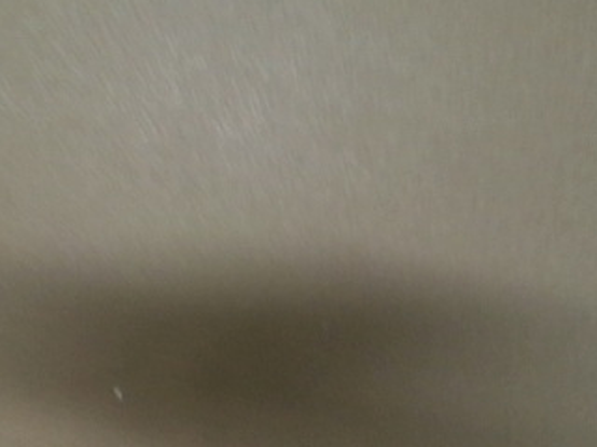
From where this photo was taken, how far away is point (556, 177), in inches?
6.1
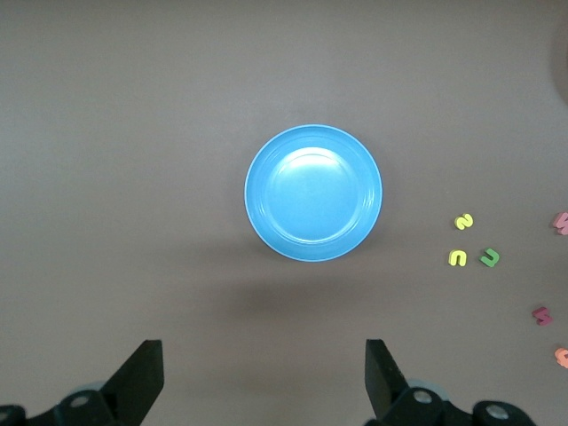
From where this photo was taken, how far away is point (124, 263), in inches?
20.9
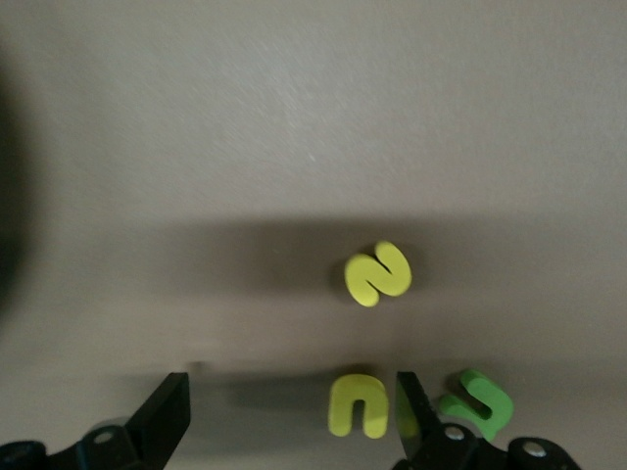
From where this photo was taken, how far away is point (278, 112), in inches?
5.6
